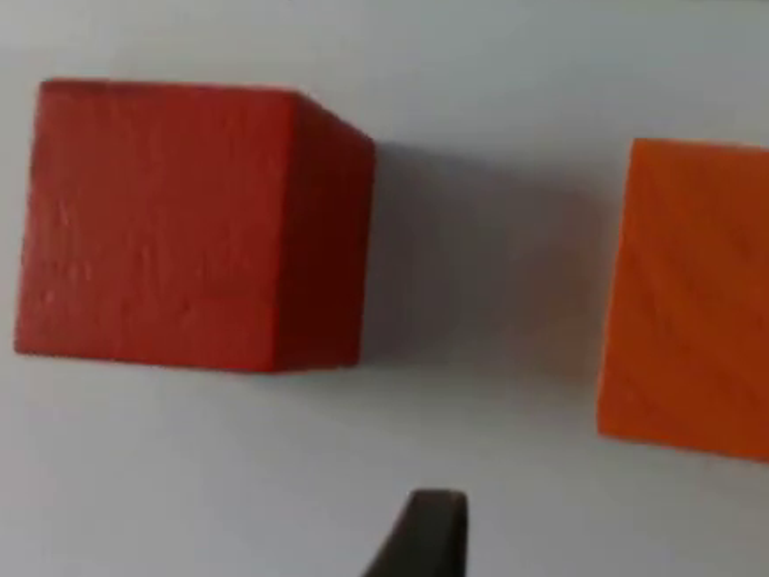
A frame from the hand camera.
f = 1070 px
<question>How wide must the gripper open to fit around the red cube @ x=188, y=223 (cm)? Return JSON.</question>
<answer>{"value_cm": 6.9}</answer>
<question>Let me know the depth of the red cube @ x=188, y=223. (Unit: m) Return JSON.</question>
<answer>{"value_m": 0.195}</answer>
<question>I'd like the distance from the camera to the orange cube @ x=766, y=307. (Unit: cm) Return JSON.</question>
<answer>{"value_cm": 17.3}</answer>
